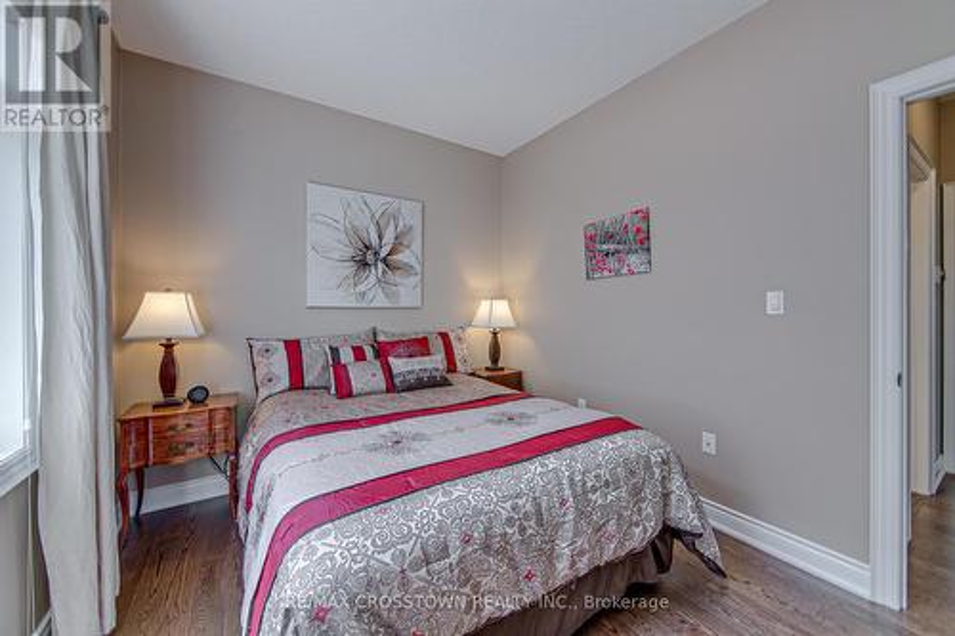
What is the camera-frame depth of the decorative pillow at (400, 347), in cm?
278.9
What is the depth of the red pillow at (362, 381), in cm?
246.3
